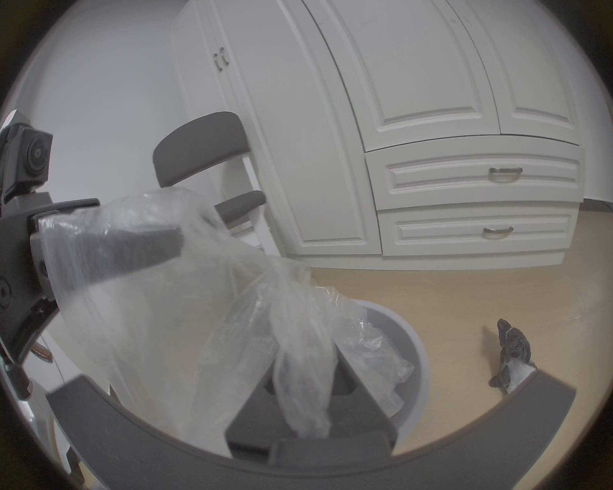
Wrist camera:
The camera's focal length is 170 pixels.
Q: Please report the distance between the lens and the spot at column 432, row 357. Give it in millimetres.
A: 292 mm.
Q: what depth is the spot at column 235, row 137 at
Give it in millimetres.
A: 511 mm.
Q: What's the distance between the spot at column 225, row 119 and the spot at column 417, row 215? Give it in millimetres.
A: 744 mm.
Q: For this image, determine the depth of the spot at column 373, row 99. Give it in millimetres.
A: 337 mm.
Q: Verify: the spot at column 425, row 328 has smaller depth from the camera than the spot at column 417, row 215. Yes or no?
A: Yes.
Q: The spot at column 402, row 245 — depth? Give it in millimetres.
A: 528 mm.
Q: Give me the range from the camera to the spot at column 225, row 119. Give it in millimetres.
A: 486 mm.
